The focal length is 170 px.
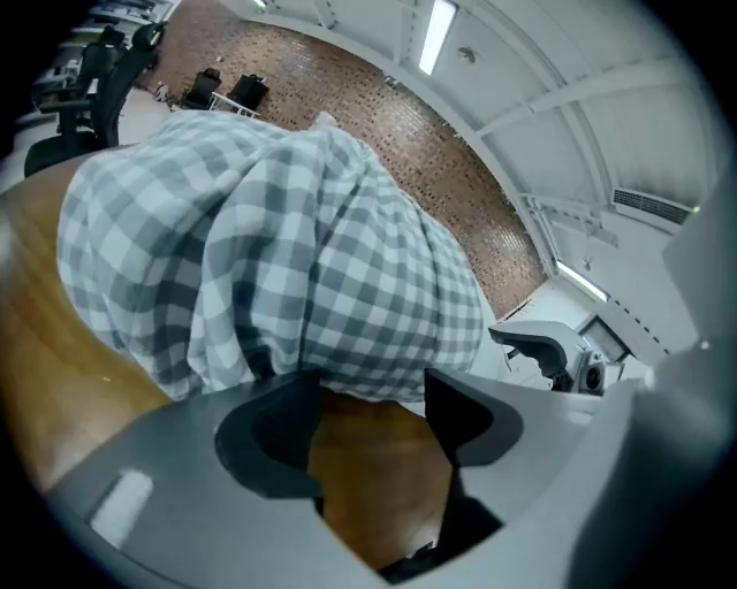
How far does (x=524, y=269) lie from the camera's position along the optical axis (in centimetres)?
340.5

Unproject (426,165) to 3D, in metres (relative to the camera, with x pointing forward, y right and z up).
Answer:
(2.461, 0.880, 2.041)

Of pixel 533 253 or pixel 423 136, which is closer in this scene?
pixel 423 136

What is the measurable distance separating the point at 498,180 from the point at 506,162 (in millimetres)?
376

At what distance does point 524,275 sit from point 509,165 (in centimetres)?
258.0

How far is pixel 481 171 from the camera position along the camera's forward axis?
2451 mm

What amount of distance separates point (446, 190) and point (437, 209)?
379mm

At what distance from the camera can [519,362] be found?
3.917ft

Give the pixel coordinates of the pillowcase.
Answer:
(287, 253)

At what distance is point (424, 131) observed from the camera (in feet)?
7.152

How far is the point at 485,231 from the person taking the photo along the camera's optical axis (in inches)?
118.22

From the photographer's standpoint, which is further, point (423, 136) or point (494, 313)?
point (494, 313)

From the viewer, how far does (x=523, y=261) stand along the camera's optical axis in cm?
330.7

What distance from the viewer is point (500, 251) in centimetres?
319.8

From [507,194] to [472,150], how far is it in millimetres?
1071

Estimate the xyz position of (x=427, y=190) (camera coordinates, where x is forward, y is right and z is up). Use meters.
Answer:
(2.668, 0.926, 1.672)

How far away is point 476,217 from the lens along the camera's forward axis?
2877 mm
